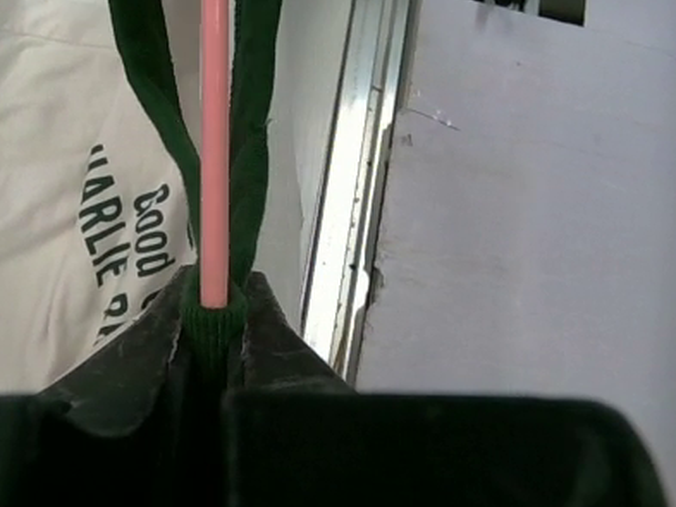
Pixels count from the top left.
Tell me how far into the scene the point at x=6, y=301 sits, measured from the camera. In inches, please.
16

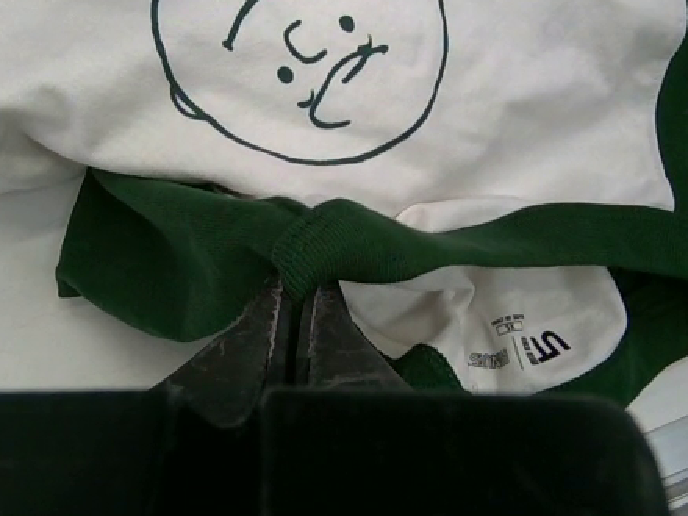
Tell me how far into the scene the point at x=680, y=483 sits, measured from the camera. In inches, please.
10

